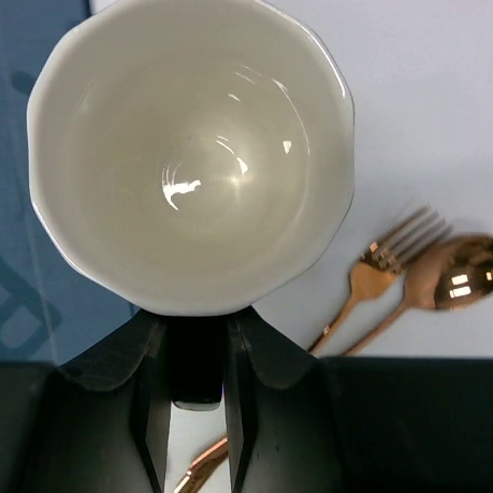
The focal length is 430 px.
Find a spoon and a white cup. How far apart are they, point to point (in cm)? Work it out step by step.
Spoon: pixel (462, 270), depth ≈ 21.3 cm
White cup: pixel (190, 114), depth ≈ 12.3 cm
Difference in the image plane ≈ 14.7 cm
Depth difference = 21.3 - 12.3 = 9.0 cm
Total distance = √(difference in the image plane² + depth difference²) = √(14.7² + 9.0²) = 17.2 cm
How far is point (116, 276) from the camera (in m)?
0.11
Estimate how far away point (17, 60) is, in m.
0.22
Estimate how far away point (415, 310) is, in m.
0.24
